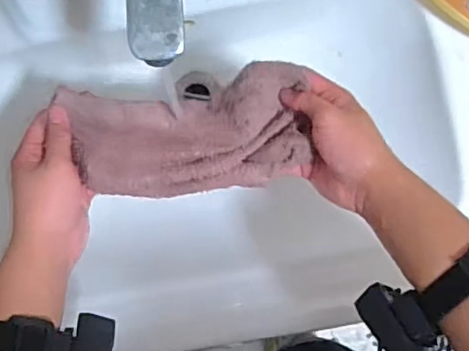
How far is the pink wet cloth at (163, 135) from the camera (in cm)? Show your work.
Endpoints: (72, 149), (301, 118)
Real span ≈ 20.4 cm
Span in the image = √((301 − 72)² + (149 − 118)²) = 231 px
Focal length ≈ 570 px
Depth = focal length × real span / span in the image = 570 × 20.4 / 231 = 50.3 cm
